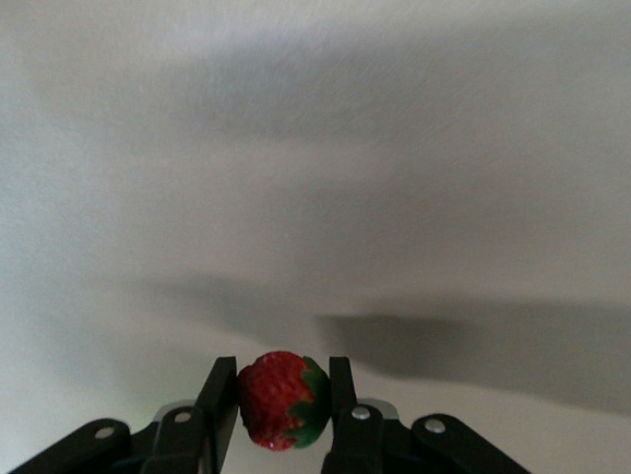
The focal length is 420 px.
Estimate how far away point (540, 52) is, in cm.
11.3
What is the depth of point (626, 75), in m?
0.107
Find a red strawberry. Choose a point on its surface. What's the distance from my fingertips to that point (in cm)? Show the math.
Where the fingertips would meet: pixel (282, 380), depth ≈ 16.4 cm
Red strawberry: pixel (270, 401), depth ≈ 13.1 cm
Forward = object depth - fingertip depth = 13.1 - 16.4 = -3.3 cm
Right of the fingertips ≈ -0.2 cm
Down from the fingertips ≈ -0.5 cm
Total distance = √(forward² + right² + down²) = √((-3.3)² + (-0.2)² + (-0.5)²) = 3.3 cm
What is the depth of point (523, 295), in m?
0.143
